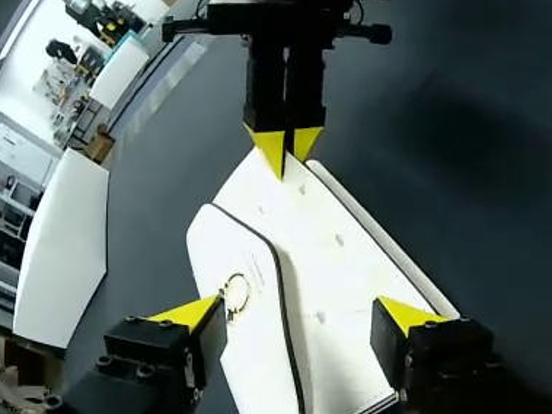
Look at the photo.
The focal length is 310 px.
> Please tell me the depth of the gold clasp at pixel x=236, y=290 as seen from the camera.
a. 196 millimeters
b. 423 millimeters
a.
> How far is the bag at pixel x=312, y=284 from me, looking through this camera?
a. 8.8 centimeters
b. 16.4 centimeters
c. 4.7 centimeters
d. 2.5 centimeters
b.
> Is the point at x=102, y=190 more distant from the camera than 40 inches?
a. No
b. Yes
a.
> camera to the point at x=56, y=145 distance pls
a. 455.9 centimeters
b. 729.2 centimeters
a.
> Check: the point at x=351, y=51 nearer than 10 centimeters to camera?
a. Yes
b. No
b.
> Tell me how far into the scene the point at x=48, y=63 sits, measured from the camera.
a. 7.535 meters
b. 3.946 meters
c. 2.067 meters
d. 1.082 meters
b.
